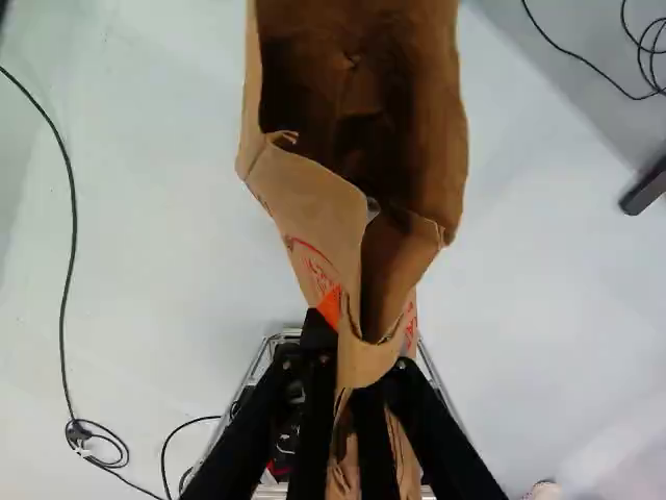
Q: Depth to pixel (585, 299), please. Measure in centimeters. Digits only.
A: 90.0
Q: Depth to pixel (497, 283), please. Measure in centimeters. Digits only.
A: 89.0
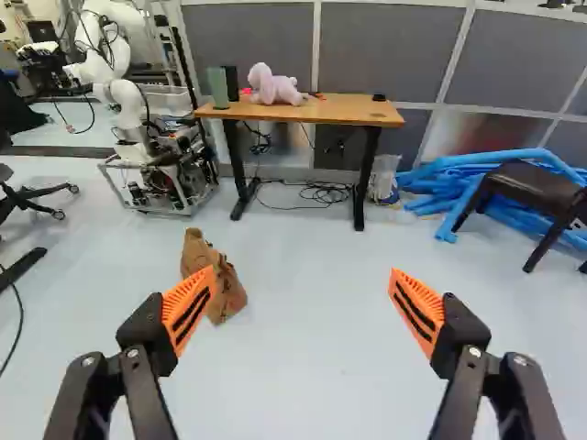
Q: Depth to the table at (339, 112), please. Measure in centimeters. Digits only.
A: 114.4
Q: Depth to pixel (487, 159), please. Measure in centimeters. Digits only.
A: 138.6
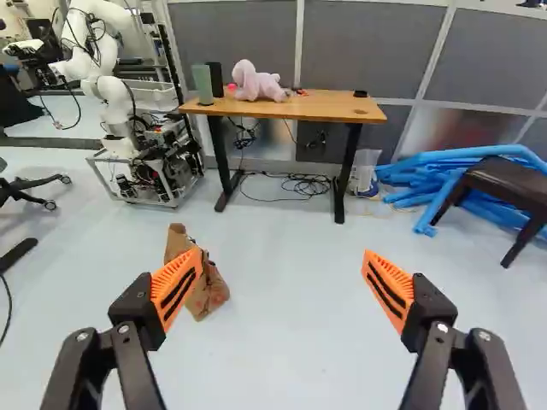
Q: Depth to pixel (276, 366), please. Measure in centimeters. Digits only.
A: 81.1
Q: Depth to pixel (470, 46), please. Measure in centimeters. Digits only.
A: 114.2
